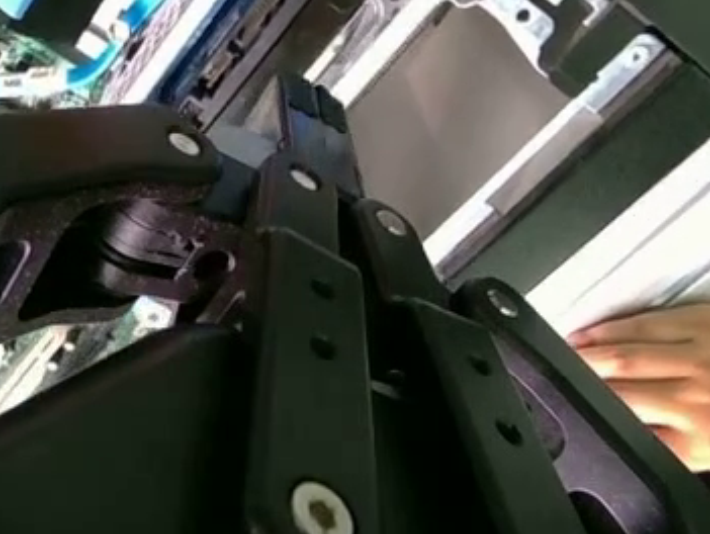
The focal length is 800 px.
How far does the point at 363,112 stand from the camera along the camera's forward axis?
34.4 cm

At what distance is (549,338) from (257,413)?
6.4 cm

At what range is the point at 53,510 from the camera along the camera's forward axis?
2.44 inches

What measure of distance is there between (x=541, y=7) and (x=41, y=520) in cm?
15.2

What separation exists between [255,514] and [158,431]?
0.58 inches

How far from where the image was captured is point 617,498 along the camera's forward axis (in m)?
0.109

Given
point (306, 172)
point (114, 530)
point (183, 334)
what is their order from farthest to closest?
point (306, 172) > point (183, 334) > point (114, 530)

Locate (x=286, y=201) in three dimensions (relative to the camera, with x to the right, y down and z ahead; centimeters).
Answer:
(-1.0, -1.0, 11.9)

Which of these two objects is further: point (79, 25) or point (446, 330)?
point (79, 25)

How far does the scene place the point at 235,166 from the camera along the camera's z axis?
12.6 cm

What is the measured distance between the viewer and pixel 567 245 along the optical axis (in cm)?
19.6

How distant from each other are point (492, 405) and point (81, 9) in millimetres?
89

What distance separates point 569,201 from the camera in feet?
0.620

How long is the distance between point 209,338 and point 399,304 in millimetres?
31

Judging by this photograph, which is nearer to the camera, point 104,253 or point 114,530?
point 114,530

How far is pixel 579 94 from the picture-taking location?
0.582ft

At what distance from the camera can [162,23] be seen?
20.9 cm

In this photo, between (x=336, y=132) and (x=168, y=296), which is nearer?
(x=168, y=296)

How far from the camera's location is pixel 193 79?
0.184 metres

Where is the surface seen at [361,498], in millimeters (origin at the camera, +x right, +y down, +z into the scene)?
(0, 20, 72)

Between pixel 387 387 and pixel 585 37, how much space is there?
0.104 m

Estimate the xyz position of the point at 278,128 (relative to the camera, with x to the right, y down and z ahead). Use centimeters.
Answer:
(-1.4, -2.5, 14.2)

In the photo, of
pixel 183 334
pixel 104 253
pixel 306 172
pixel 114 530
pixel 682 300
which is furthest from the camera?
pixel 682 300
